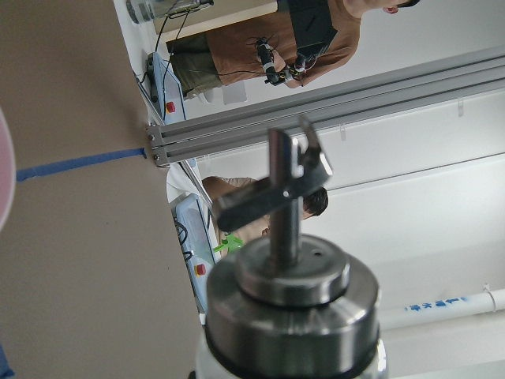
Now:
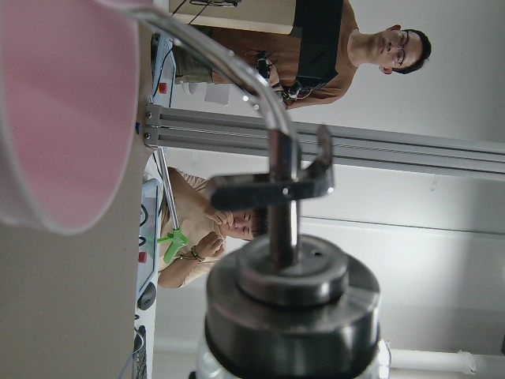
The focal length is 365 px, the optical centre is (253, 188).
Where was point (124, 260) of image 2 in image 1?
[172, 278]
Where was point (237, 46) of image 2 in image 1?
[234, 42]
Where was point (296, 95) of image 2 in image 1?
[303, 68]
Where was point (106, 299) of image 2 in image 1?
[164, 318]
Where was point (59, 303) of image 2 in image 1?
[110, 334]
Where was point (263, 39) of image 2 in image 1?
[256, 25]
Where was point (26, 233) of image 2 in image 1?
[50, 280]
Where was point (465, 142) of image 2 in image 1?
[478, 53]
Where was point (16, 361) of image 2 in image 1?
out of view
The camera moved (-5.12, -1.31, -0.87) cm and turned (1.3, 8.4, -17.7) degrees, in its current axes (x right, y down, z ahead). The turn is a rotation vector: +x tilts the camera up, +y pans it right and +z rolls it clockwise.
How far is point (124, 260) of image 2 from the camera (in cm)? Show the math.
Match in image 1: (172, 278)
Lens distortion: small
Without the rotation = (172, 278) rotated by (-1.3, -8.4, 17.7) degrees = (87, 252)
Shift in x = 87 - 124 = -37 px
Pixels from centre = 87 - 253 = -166 px
Depth = (focal length × move right - pixels from centre × move ahead) / shift = (365 × (-5.12) - (-166) × (-0.87)) / (-37) = (-1868.8 - 144.42) / (-37) = -2013.22 / (-37) = 54.4 cm
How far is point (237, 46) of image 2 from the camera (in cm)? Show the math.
Match in image 1: (234, 42)
Lens distortion: small
Without the rotation = (234, 42) rotated by (-1.3, -8.4, 17.7) degrees = (225, 43)
Shift in x = 225 - 237 = -12 px
Pixels from centre = 225 - 253 = -28 px
Depth = (focal length × move right - pixels from centre × move ahead) / shift = (365 × (-5.12) - (-28) × (-0.87)) / (-12) = (-1868.8 - 24.36) / (-12) = -1893.16 / (-12) = 157.8 cm
